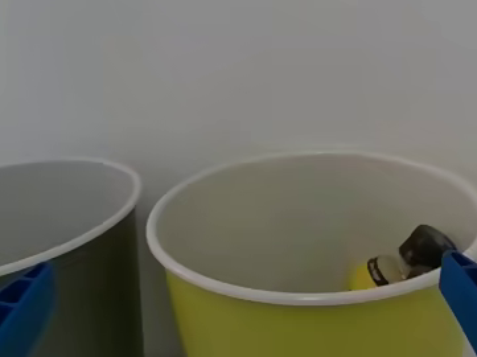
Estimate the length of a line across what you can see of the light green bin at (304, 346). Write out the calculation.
True size ≈ 15.9 cm
Endpoints: (184, 346), (463, 346)
Apparent size = 463 - 184 = 279 px
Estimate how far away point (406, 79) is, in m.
0.393
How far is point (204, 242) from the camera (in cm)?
38.3
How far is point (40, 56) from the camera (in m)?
0.472
